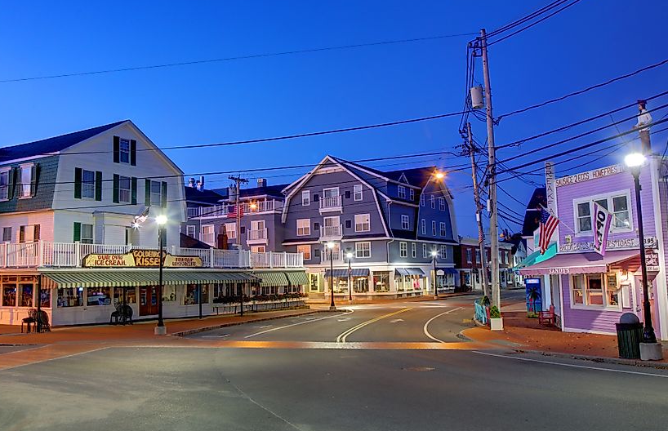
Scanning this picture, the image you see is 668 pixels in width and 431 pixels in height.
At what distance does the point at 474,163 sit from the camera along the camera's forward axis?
104ft

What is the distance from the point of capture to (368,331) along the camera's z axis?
25.9 metres

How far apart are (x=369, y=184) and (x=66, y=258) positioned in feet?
117

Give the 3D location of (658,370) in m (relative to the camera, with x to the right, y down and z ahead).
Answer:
(8.30, 3.96, 14.32)

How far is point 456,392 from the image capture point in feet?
37.4

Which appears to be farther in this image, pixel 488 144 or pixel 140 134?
pixel 140 134

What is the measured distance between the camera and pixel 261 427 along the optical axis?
8.77 meters

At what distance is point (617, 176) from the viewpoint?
21.6 meters

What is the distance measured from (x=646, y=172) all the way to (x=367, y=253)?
134 ft

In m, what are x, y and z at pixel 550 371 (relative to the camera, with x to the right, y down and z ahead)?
(5.45, 3.93, 14.06)

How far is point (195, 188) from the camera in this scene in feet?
251

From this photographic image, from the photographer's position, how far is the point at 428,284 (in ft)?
220

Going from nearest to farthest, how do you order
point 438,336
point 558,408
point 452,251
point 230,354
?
1. point 558,408
2. point 230,354
3. point 438,336
4. point 452,251

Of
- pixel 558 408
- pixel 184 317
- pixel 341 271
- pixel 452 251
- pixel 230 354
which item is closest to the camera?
pixel 558 408

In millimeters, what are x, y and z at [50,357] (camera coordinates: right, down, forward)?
(-9294, 4641, 18325)

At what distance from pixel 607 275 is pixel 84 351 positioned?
19891 millimetres

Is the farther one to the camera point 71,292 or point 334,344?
point 71,292

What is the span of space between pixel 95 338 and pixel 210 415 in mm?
16571

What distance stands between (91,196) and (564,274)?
26291mm

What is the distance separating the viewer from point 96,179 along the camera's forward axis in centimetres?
3361

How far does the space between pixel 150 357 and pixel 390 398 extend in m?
9.96

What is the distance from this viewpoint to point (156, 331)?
25326 millimetres

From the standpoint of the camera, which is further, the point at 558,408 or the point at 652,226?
the point at 652,226
